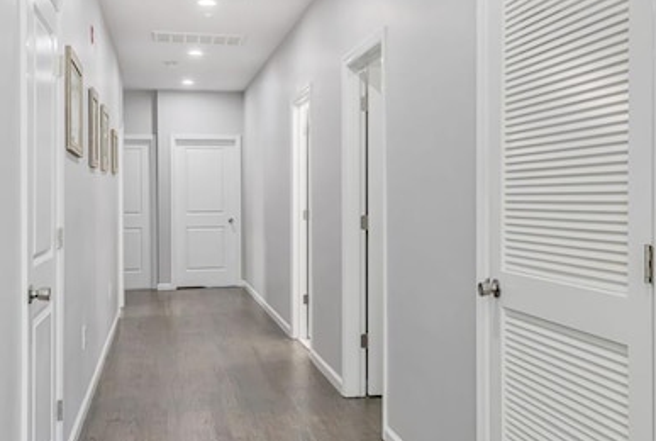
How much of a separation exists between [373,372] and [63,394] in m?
1.87

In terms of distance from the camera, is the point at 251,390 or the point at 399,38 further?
the point at 251,390

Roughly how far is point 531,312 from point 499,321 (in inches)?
8.9

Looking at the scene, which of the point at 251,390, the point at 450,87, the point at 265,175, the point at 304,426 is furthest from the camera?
the point at 265,175

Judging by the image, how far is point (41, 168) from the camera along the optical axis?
2708mm

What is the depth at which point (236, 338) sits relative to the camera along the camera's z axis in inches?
252

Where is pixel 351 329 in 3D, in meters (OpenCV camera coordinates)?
(0.14, 0.64, 4.51)

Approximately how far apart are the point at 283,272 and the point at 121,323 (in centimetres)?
169

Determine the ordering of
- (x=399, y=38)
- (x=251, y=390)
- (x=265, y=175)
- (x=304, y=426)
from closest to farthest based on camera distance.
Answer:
1. (x=399, y=38)
2. (x=304, y=426)
3. (x=251, y=390)
4. (x=265, y=175)

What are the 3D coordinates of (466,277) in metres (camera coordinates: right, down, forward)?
(0.50, 0.20, 2.68)

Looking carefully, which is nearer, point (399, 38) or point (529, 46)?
point (529, 46)

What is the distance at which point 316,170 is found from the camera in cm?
531

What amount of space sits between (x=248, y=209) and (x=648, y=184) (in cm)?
786

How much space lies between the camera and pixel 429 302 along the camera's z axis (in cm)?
305

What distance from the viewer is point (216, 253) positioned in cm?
994

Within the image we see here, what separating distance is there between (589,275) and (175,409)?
2992 millimetres

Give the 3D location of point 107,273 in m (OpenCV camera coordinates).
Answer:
(-1.73, 0.41, 6.05)

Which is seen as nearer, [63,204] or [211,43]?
[63,204]

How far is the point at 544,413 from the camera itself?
2165 millimetres

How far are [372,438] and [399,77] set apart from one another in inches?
70.0

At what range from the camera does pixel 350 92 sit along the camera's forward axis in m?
4.42

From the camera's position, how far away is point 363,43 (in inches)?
157

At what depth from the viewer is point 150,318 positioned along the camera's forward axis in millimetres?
7488
